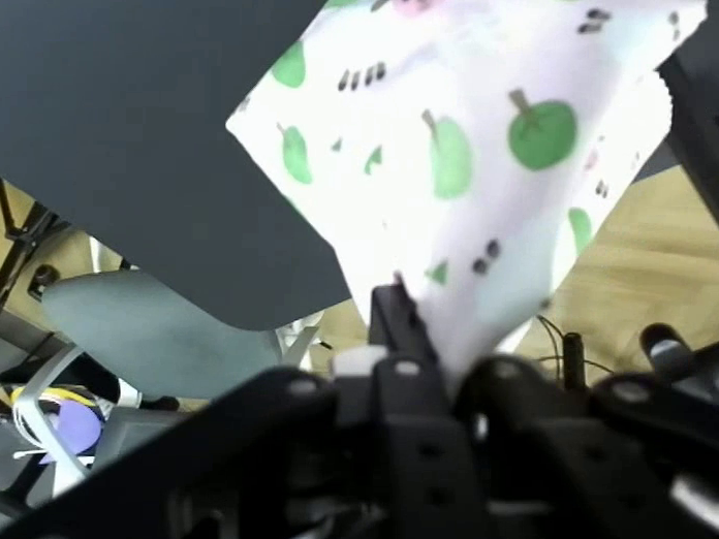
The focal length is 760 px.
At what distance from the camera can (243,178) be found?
70.4 cm

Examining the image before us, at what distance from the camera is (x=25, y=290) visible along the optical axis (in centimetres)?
229.9

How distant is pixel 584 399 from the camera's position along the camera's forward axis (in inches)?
5.17

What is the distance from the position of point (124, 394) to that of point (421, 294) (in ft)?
6.00

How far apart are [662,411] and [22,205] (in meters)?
1.61

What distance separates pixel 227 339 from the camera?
5.061ft

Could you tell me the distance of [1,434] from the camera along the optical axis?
2.19 meters

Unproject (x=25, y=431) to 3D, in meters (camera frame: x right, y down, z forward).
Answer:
(-0.799, 0.388, 1.749)

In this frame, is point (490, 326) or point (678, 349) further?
point (678, 349)

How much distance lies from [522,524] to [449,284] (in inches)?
2.41

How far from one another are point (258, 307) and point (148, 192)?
0.21 meters

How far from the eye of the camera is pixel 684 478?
12.0cm

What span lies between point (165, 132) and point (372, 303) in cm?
55.1

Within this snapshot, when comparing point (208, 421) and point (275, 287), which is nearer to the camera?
point (208, 421)

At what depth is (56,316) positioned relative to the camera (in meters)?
1.58

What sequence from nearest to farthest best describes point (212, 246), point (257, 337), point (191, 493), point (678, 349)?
point (191, 493), point (678, 349), point (212, 246), point (257, 337)

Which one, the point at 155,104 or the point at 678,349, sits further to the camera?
the point at 155,104

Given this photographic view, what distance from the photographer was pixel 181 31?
0.58 meters

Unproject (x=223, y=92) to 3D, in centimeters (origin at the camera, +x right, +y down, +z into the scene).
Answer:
(-11.4, -14.9, 62.3)

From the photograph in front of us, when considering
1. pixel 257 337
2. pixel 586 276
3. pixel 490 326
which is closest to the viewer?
pixel 490 326

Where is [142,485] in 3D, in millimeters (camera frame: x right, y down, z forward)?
(-28, 28, 95)

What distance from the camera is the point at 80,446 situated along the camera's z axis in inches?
71.61

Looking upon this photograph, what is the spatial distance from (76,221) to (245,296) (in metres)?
0.21
